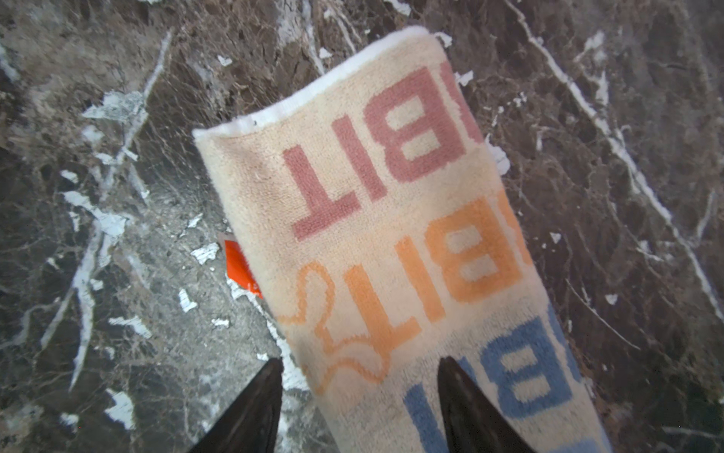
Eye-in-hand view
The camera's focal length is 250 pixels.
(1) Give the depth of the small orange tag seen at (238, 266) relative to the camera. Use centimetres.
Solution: 11.6 centimetres
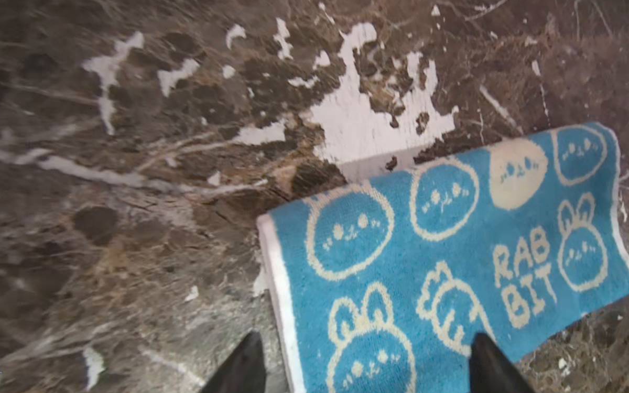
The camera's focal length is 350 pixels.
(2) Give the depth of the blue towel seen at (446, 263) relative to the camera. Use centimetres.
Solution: 21.3 centimetres
